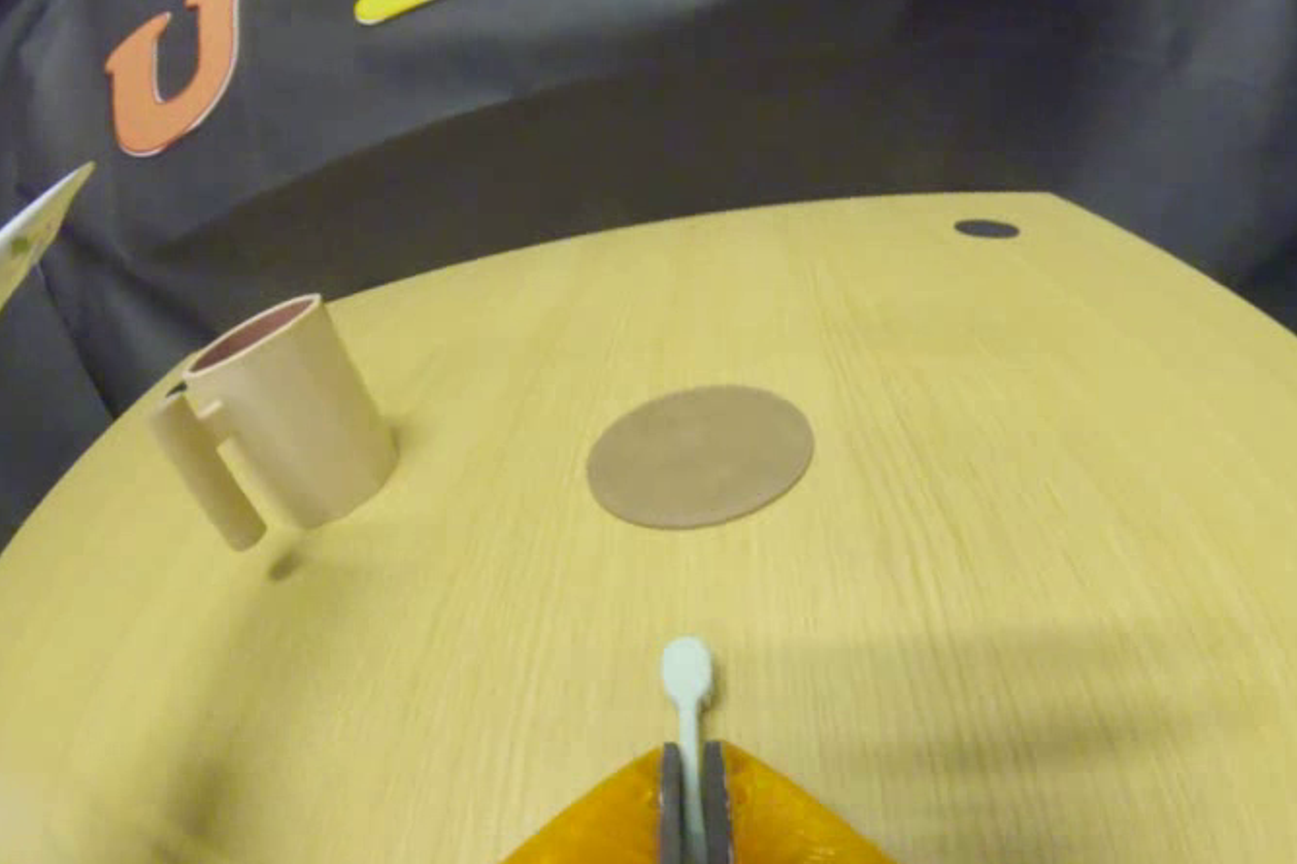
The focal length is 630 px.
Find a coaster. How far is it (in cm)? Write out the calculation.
Pixel: (701, 455)
Opposite edges: (586, 474), (815, 441)
Apparent size = √((815 − 586)² + (474 − 441)²) = 231 px
Physical size ≈ 8.7 cm
Distance = focal length × physical size / apparent size = 630 × 8.7 / 231 = 23.7 cm
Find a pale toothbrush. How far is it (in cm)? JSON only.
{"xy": [686, 684], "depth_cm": 14.4}
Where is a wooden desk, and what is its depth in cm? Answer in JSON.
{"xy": [1006, 554], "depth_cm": 17.0}
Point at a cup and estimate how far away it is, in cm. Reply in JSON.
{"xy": [288, 414], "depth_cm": 20.0}
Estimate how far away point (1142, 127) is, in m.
0.391
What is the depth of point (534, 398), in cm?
29.8
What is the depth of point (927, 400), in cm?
24.2
